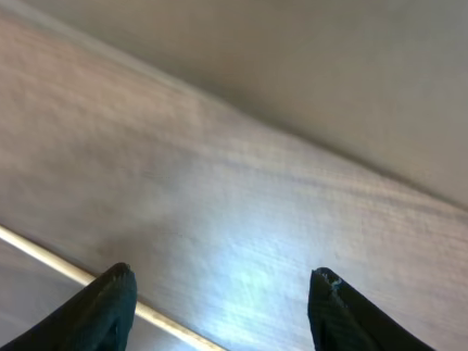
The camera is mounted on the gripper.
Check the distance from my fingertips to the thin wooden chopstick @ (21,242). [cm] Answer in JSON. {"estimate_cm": 20.4}
